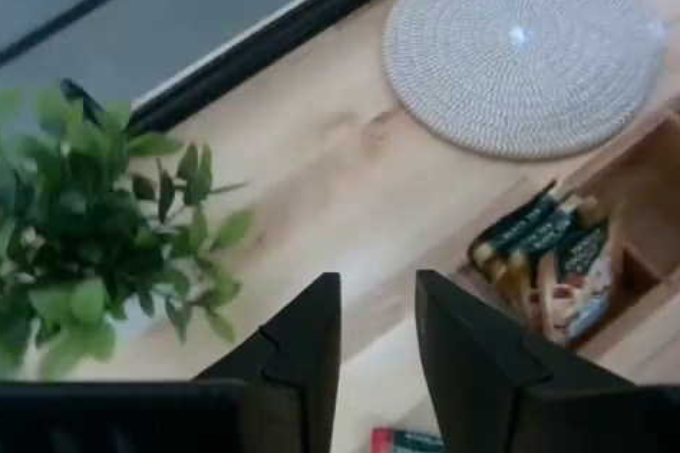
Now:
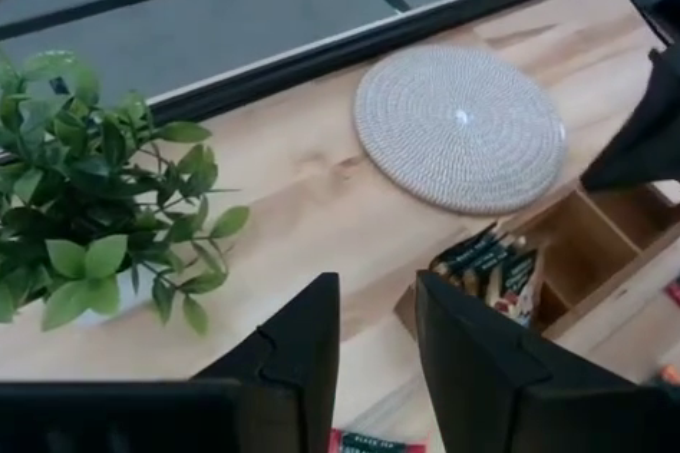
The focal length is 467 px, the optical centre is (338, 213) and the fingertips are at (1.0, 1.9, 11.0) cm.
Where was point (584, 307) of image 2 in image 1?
out of view
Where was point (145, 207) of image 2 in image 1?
[148, 222]
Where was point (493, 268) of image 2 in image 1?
[547, 249]
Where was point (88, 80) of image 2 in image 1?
[54, 105]
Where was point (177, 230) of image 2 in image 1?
[179, 245]
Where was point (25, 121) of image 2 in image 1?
out of view
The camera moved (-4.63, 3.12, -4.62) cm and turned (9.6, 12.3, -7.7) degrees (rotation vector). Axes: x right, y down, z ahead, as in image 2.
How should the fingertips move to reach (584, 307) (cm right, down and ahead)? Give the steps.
Match in image 1: out of view, so can't triangulate
Depth ≈ 30.0 cm
Right of the camera ≈ 16.0 cm
Down from the camera ≈ 6.1 cm
From the fingertips = (right, down, depth) - fingertips = (16.0, 6.1, 30.0) - (1.0, 1.9, 11.0) = (15.0, 4.2, 19.0) cm
Between the fingers? no
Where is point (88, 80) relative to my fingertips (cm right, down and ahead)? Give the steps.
Match in image 1: (54, 105)
Lens distortion: small
With the camera's turn undone = (54, 105) rotated by (-9.6, -12.3, 7.7) degrees = (-77, 125)
Parallax in x = -77 - 88 = -165 px
Pixels from centre = -77 - 338 = -415 px
Depth = (focal length * move right - pixels from centre * move ahead) / parallax = (467 * (-4.63) - (-415) * (-4.62)) / (-165) = (-2162.21 - 1917.3) / (-165) = -4079.51 / (-165) = 24.7 cm
Right of the camera ≈ -13.4 cm
Down from the camera ≈ -7.1 cm
From the fingertips = (right, down, depth) - fingertips = (-13.4, -7.1, 24.7) - (1.0, 1.9, 11.0) = (-14.4, -9.0, 13.7) cm
Between the fingers? no
